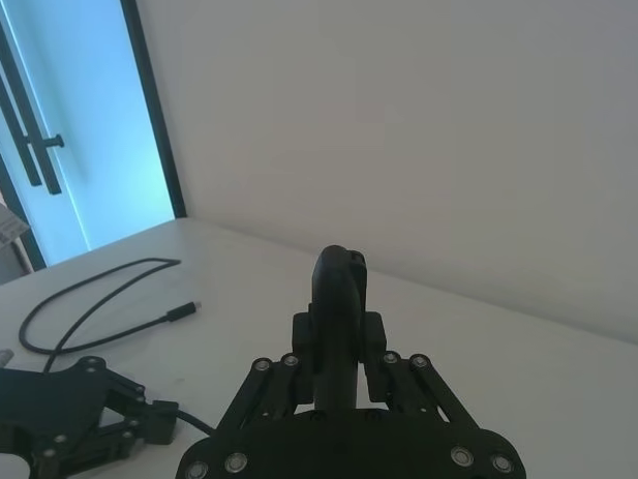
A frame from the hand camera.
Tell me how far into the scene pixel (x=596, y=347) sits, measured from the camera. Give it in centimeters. Around 31.8 centimeters
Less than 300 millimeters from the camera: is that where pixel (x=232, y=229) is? Nope
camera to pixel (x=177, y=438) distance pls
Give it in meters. Around 0.274 meters
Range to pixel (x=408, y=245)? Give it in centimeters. Around 44.6 centimeters
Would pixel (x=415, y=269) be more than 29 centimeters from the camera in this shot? Yep
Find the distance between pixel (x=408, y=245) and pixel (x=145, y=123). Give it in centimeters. Around 60.2 centimeters
